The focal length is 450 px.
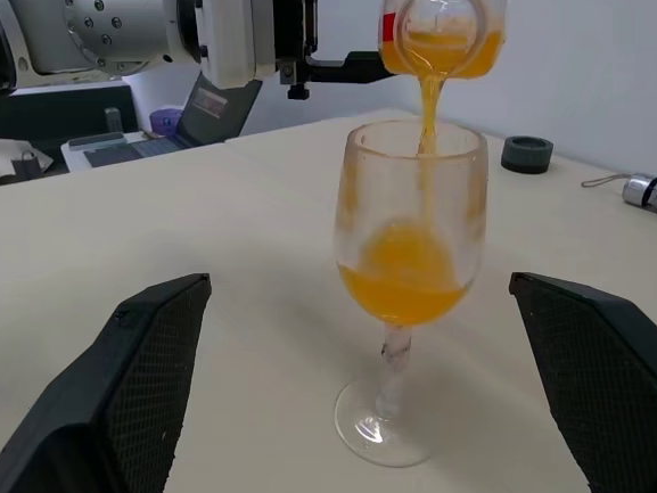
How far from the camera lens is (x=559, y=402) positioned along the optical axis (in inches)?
3.35

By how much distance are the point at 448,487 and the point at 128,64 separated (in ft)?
1.000

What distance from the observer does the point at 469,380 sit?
30.1cm

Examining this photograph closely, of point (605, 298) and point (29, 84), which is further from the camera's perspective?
point (29, 84)

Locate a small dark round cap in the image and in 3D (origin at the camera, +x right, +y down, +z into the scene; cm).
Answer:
(525, 151), at (27.2, -13.1, 62.5)

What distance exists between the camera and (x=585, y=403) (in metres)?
0.077

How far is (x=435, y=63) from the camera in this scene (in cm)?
20.4

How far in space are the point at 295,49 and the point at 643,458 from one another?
0.746ft

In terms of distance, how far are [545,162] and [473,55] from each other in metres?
0.493

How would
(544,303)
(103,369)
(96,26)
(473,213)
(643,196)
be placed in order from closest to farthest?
(103,369) → (544,303) → (473,213) → (96,26) → (643,196)

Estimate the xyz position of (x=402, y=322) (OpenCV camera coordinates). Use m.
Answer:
(0.035, 0.036, 0.214)

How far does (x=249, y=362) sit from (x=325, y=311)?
7.7cm

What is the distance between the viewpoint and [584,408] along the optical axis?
7.7 cm

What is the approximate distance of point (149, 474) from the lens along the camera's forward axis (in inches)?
2.67

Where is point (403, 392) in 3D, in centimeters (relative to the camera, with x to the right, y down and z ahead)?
(4.8, 9.4, 29.1)

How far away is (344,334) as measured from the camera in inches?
13.33

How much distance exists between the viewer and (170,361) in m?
0.078

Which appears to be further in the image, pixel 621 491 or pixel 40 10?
pixel 40 10
